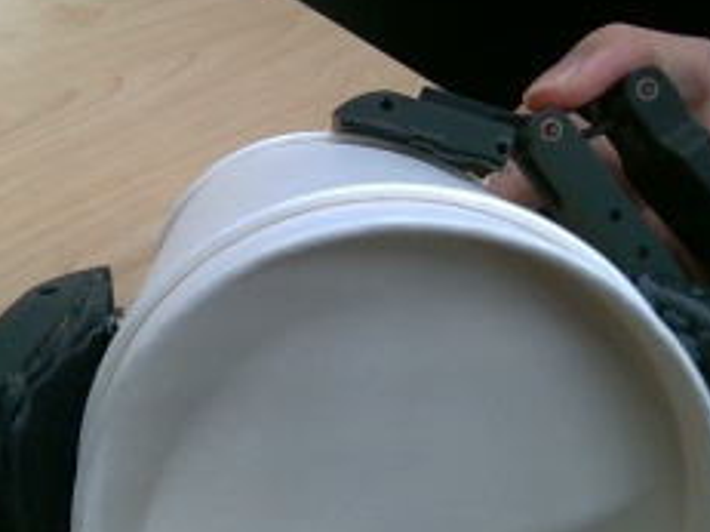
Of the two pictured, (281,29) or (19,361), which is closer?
(19,361)

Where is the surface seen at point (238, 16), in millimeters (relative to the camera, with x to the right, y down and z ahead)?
(-85, -178, 481)

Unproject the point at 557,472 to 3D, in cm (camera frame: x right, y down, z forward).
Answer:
(2.4, 2.5, 8.0)

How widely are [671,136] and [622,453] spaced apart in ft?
0.33

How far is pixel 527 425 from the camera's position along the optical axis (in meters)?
0.08

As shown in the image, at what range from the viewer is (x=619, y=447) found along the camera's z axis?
0.08 m

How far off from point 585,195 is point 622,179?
0.057 feet

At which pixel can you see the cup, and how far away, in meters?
(401,422), 0.077 meters

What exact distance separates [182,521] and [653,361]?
57 millimetres

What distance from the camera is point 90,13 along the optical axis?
40.9cm

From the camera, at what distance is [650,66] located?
0.16 metres

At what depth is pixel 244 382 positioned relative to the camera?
74 mm

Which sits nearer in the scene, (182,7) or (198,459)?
(198,459)

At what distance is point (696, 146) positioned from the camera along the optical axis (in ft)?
0.51

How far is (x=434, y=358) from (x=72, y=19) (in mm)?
400

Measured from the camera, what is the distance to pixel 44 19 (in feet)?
1.26

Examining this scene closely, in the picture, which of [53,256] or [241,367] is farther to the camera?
[53,256]

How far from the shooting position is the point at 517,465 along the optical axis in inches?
3.14
